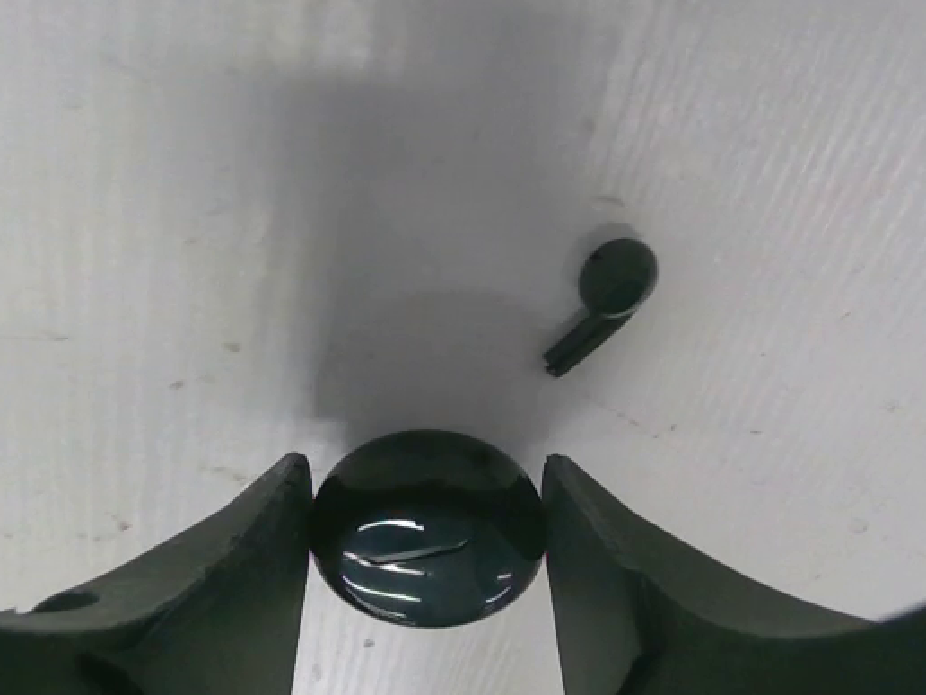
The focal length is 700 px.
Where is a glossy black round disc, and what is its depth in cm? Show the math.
Location: (428, 525)
Opposite edges: (428, 431), (428, 625)
Apparent span = 625 − 431 = 194 px
Real span ≈ 4.0 cm
Depth = focal length × real span ÷ apparent span = 700 × 4.0 ÷ 194 = 14.4 cm
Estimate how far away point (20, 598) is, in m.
0.19
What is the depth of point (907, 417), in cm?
15.5
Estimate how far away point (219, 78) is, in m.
0.12
